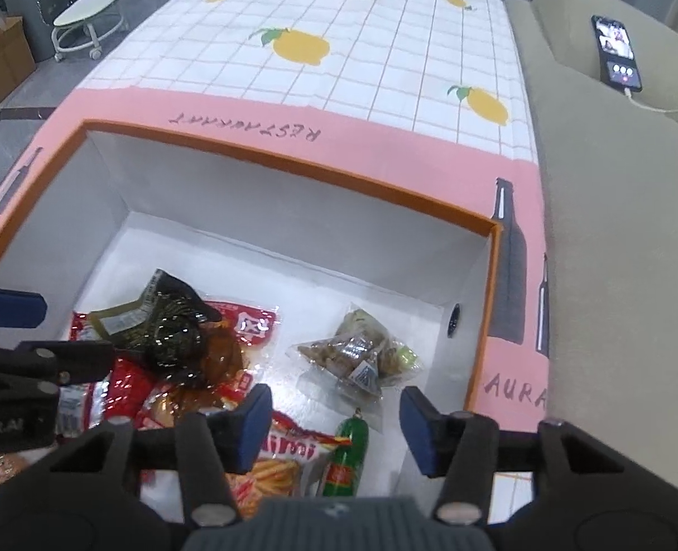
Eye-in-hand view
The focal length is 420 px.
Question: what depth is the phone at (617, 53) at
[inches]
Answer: 21.1

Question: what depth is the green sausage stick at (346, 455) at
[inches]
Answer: 9.3

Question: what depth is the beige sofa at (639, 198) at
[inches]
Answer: 16.1

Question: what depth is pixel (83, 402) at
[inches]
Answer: 9.3

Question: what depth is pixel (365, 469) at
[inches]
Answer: 10.1

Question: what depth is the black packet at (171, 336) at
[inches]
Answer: 10.0

